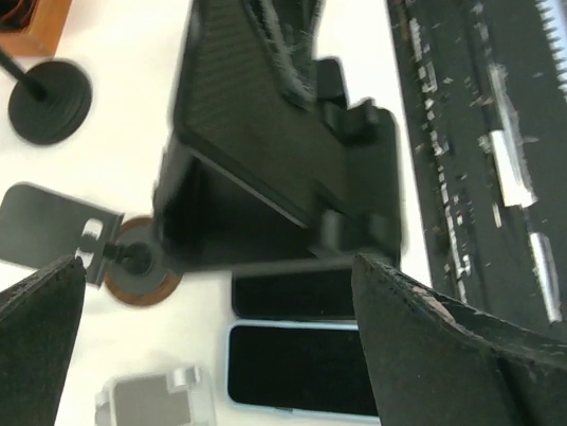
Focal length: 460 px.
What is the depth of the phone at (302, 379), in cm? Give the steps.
Real size ≈ 7.5 cm
Endpoints: (301, 414), (304, 323)
Size in the image = √((304 − 301)² + (414 − 323)²) = 91 px
Depth = focal length × real size ÷ size in the image = 460 × 7.5 ÷ 91 = 37.9 cm
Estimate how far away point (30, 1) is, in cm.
55.6
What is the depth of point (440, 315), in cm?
9.3
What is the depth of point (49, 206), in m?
0.39
